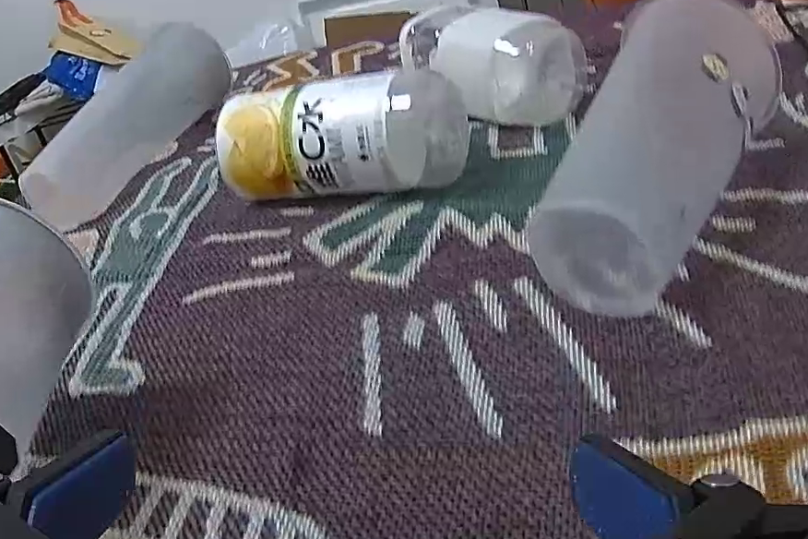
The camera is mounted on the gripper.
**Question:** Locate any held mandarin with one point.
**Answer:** I can't tell, because I don't see any held mandarin.

**Question:** Find a lemon label and give the pixel.
**Answer:** column 338, row 135

**Question:** Point to a patterned cloth.
**Answer:** column 421, row 449

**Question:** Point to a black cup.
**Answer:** This image doesn't seem to have a black cup in it.

